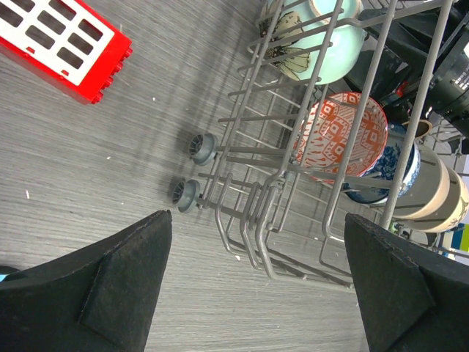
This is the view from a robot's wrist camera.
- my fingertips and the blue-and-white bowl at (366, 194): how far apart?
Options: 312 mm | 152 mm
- 312 mm
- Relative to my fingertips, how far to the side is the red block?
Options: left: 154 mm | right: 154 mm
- left: 154 mm
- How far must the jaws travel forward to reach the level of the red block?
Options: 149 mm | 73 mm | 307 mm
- 149 mm
